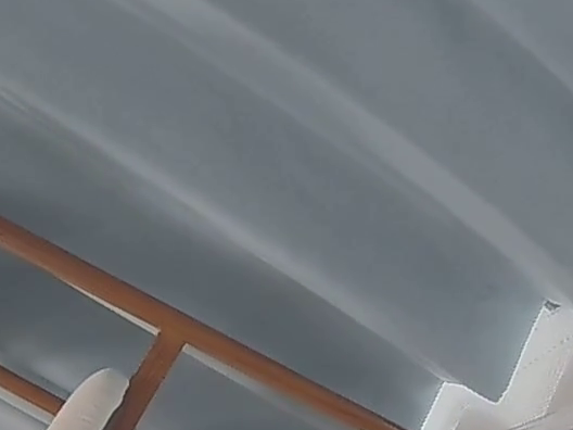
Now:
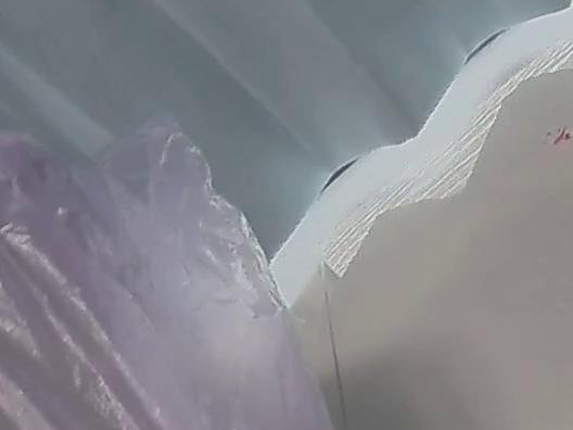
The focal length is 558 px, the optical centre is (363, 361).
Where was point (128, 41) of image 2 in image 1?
[479, 76]
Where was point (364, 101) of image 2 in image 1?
out of view
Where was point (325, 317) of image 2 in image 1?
out of view
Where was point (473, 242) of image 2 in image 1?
out of view
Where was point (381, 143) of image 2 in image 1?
out of view
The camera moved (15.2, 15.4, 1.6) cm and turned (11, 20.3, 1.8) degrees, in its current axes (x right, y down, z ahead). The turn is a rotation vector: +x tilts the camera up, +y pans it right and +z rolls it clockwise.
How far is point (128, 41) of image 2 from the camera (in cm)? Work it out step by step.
Same point in image 1: (479, 76)
Lens distortion: too large to triangulate
Estimated depth ≈ 47.2 cm
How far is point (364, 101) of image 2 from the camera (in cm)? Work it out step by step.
Same point in image 1: out of view, so can't triangulate
Estimated depth ≈ 51.3 cm
